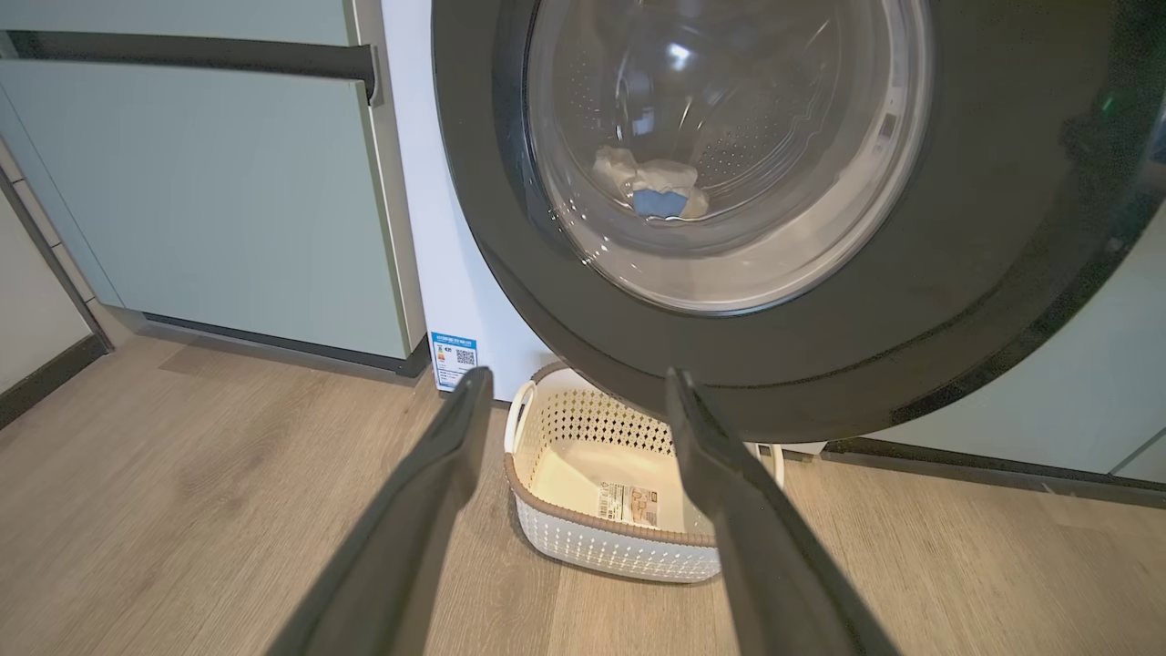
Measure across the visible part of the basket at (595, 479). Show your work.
Real size ≈ 26.9 cm
Edge pixels: (545, 368), (640, 578)
Size in the image = √((640 - 545)² + (578 - 368)²) = 230 px
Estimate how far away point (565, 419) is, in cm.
64.4
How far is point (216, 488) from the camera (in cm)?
59.8
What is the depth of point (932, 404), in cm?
25.1
